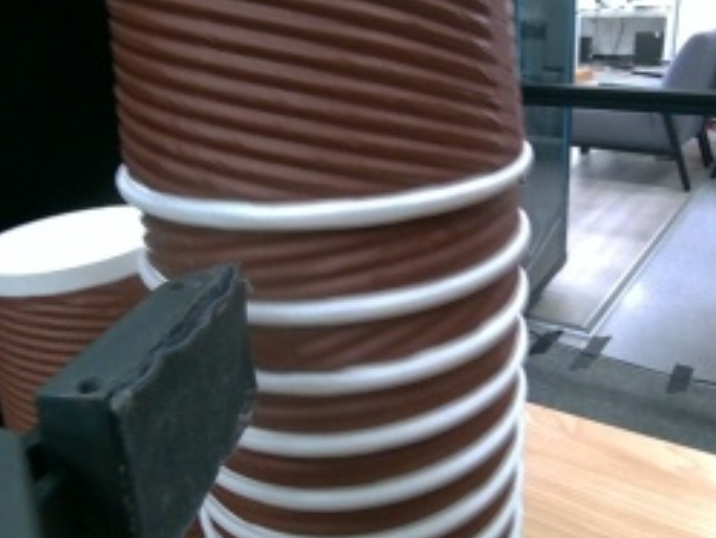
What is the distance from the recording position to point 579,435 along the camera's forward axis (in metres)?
0.473

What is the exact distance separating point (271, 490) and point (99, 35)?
113.7 centimetres

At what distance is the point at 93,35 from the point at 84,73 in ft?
0.207

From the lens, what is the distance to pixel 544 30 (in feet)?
5.551

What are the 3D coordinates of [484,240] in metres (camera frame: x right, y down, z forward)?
(0.025, -0.006, 0.120)

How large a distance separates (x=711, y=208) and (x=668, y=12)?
2019 mm

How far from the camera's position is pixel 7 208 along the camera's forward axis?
107.4cm

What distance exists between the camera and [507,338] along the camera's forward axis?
5.29 inches

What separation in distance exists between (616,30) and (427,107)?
495.6cm

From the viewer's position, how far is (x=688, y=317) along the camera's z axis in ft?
6.236

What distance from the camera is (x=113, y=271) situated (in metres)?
0.199

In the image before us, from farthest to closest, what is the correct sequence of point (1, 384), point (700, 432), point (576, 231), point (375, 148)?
1. point (576, 231)
2. point (700, 432)
3. point (1, 384)
4. point (375, 148)

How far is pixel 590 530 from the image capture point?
387mm

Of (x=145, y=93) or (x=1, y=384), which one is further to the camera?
(x=1, y=384)

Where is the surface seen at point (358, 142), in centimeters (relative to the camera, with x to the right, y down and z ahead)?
(0.0, -2.2, 10.8)

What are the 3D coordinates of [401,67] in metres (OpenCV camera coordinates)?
(0.008, -0.034, 0.106)

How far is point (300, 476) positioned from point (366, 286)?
4.3cm

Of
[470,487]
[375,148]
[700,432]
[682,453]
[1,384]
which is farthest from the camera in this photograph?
[700,432]

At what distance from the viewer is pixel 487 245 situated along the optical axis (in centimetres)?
12.0

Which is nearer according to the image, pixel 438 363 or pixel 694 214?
pixel 438 363

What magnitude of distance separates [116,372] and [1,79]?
111.6cm

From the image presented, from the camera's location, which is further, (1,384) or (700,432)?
(700,432)

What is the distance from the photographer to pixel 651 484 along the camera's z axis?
415 millimetres
